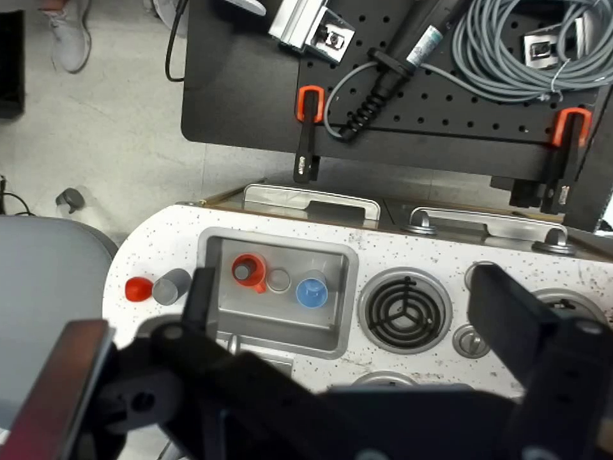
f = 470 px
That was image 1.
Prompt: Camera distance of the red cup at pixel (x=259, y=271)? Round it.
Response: approximately 74 cm

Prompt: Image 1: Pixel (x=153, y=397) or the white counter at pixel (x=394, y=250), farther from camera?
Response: the white counter at pixel (x=394, y=250)

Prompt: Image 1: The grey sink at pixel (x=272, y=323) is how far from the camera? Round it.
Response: approximately 79 cm

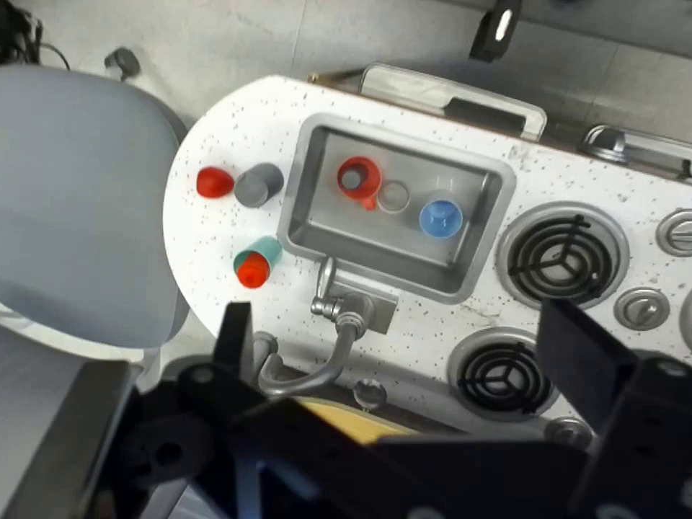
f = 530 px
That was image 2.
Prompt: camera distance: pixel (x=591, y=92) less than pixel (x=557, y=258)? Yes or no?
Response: no

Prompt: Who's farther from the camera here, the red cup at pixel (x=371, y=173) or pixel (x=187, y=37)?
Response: pixel (x=187, y=37)

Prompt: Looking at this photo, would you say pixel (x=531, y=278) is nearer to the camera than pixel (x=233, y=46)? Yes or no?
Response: yes

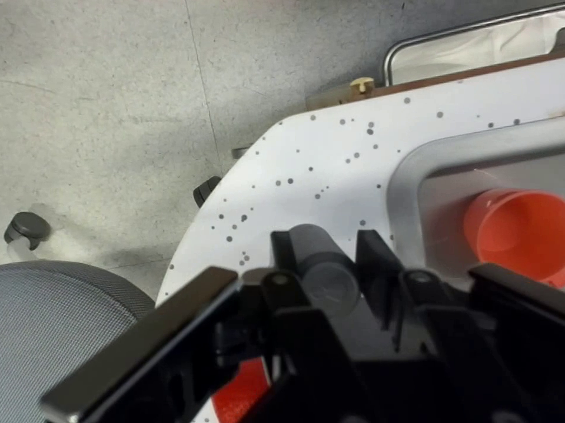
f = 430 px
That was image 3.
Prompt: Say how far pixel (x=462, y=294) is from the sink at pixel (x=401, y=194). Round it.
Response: approximately 11 cm

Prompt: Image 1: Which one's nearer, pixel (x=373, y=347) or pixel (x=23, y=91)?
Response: pixel (x=373, y=347)

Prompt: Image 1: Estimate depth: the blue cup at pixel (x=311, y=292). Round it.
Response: approximately 71 cm

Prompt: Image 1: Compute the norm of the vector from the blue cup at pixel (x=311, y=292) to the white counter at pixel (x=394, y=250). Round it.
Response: approximately 14 cm

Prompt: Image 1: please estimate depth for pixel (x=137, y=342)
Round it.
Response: approximately 11 cm

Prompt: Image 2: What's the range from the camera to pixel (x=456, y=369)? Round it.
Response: approximately 68 cm

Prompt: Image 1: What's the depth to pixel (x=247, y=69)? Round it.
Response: approximately 57 cm

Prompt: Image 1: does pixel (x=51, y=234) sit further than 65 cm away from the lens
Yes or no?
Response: yes

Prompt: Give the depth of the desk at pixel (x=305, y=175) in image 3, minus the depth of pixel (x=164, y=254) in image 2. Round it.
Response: -63 cm

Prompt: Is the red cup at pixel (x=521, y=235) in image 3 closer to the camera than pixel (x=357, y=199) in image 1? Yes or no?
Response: yes

